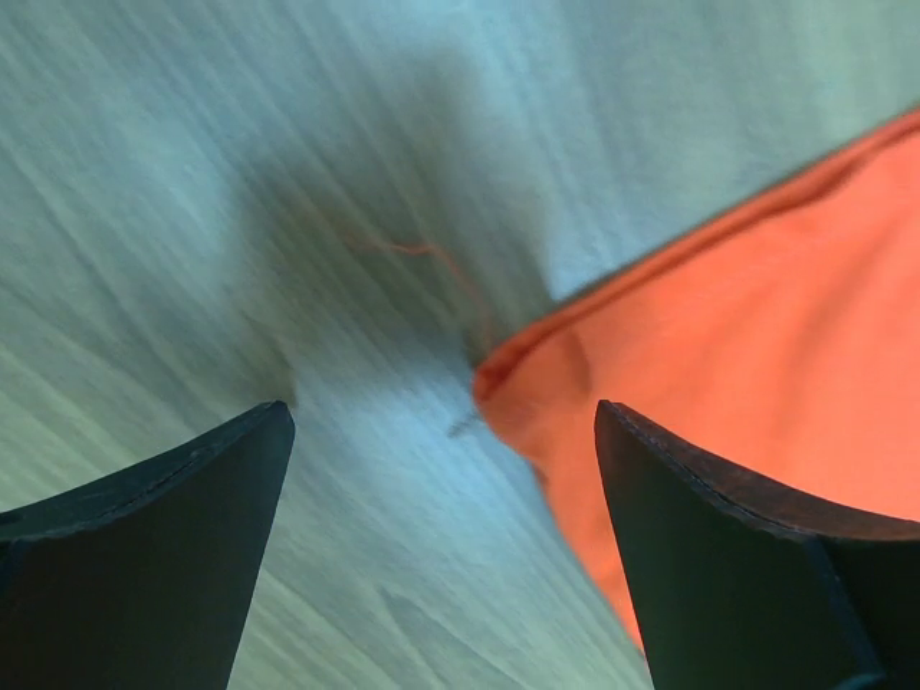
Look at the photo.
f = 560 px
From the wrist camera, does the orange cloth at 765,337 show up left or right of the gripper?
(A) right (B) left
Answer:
A
